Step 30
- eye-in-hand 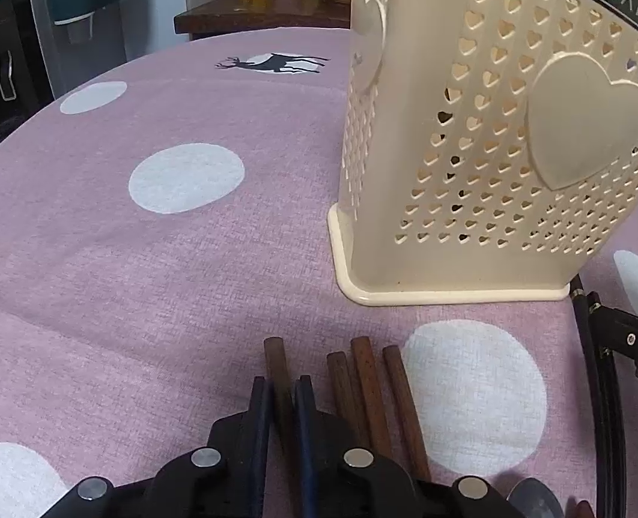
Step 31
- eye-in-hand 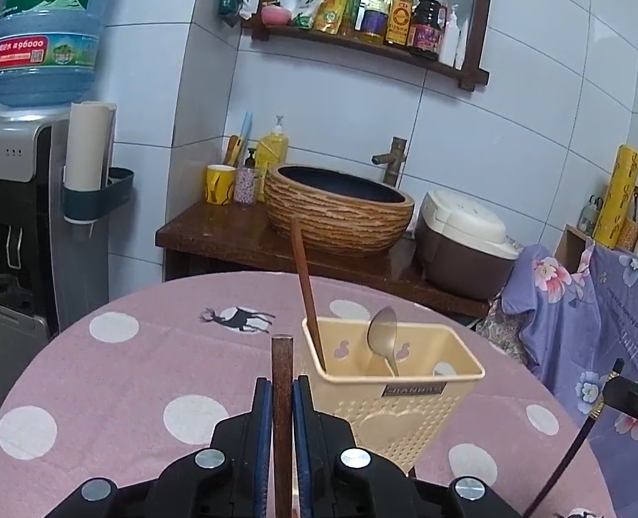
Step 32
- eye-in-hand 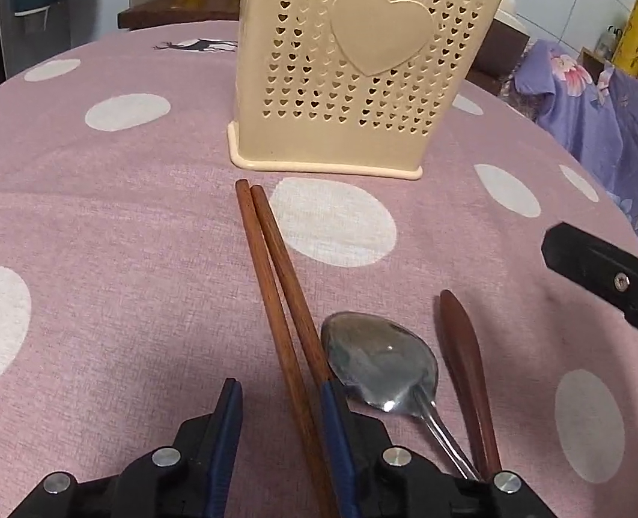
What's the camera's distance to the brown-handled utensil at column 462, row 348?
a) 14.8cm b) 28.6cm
a)
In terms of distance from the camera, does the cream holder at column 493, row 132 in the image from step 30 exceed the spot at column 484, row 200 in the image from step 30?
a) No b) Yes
a)
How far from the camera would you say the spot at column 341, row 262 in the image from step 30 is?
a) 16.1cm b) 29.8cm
a)
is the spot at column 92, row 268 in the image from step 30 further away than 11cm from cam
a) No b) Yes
b)
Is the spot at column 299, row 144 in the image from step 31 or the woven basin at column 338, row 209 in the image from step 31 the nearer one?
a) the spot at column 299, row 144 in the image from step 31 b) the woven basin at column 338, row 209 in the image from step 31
b)
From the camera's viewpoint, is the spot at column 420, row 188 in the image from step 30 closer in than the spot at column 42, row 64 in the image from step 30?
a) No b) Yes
b)
